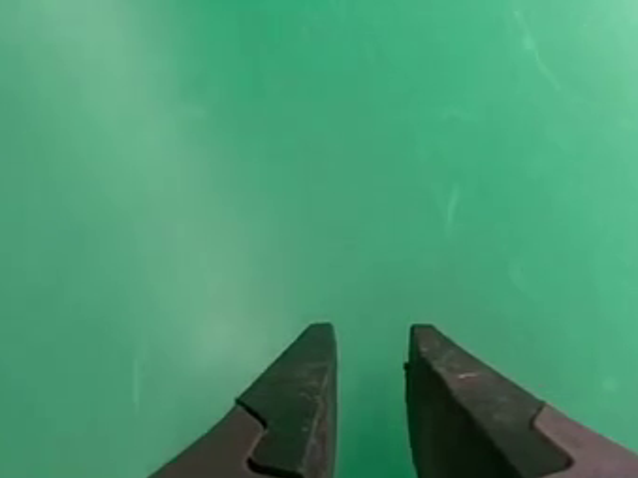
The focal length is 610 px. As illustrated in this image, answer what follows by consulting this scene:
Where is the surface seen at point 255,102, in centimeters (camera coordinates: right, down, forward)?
(-2.8, -6.0, 27.3)

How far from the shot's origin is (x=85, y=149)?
0.884 feet

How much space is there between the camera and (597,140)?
26.7 cm

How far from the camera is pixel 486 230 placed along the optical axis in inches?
10.17

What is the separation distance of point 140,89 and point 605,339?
225mm

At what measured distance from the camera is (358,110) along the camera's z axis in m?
0.272

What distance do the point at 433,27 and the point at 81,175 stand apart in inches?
6.69

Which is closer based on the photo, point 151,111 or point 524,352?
point 524,352

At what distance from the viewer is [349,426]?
9.50 inches

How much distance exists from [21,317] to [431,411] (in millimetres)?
215

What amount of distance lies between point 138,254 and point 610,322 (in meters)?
0.197

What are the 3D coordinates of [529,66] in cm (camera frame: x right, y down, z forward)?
(9.4, -7.7, 27.5)

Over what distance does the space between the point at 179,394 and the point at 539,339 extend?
14.7 centimetres

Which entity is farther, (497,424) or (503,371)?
(503,371)

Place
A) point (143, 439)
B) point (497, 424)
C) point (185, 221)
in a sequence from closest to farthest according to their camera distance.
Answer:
point (497, 424)
point (143, 439)
point (185, 221)

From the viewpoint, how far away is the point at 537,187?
26.2 cm

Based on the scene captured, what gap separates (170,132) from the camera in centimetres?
27.0

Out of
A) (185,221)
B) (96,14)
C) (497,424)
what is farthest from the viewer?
(96,14)

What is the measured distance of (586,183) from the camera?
0.861ft

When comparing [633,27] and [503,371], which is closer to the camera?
[503,371]

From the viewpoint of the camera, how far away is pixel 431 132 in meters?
0.269

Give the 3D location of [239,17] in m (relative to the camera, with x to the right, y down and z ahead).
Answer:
(-0.036, -0.101, 0.283)

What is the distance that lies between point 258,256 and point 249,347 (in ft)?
0.123
